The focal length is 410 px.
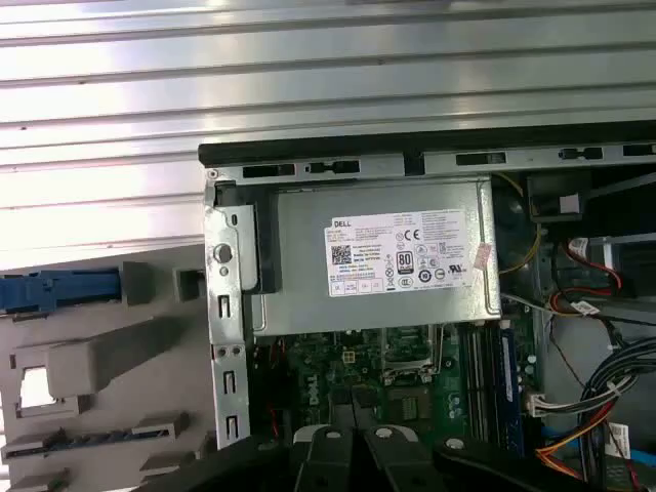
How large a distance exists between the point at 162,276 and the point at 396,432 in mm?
305

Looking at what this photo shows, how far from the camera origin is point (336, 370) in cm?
35.5

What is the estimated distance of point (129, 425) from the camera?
362mm

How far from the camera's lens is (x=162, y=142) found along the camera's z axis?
38.1 centimetres

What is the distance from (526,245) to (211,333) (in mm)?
298

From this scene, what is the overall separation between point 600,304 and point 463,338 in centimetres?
10.9

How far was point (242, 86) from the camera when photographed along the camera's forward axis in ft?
1.263

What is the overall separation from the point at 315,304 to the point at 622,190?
225mm

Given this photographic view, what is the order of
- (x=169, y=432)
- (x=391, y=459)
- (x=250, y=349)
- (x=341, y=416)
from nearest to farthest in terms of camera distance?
1. (x=391, y=459)
2. (x=341, y=416)
3. (x=250, y=349)
4. (x=169, y=432)

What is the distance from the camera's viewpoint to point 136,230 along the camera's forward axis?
377 mm

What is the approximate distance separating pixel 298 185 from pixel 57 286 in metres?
0.170

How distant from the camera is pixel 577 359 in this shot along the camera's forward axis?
1.245 ft

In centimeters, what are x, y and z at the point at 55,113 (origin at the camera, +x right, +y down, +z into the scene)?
(-25.5, -13.0, 38.1)

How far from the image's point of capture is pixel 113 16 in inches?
15.17

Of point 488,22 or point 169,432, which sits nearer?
point 169,432

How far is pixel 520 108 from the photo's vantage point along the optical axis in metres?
0.390

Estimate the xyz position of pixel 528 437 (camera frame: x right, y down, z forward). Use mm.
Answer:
(172, 159, 342)

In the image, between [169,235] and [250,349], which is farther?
[169,235]

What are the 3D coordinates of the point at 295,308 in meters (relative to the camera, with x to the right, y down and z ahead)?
(-0.016, 0.031, 0.218)

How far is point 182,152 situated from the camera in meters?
0.381

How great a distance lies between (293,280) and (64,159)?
298mm

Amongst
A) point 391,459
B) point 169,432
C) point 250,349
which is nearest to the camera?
point 391,459

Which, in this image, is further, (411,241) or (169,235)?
(169,235)
